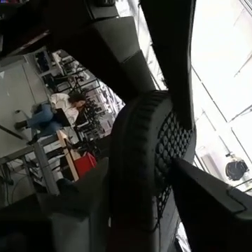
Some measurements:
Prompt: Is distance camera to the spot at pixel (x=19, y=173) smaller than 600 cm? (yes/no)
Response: yes

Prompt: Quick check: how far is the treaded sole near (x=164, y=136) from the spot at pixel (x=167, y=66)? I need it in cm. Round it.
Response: 3 cm

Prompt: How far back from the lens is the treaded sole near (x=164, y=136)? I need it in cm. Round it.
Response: 10 cm

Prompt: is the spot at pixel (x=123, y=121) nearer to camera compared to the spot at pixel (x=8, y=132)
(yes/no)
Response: yes

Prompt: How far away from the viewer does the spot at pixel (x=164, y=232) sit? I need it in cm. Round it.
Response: 10 cm

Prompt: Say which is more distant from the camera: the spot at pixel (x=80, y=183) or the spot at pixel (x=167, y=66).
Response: the spot at pixel (x=167, y=66)

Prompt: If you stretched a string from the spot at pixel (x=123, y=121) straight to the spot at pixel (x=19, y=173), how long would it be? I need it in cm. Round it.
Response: 282 cm

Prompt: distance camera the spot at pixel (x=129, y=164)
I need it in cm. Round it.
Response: 9 cm

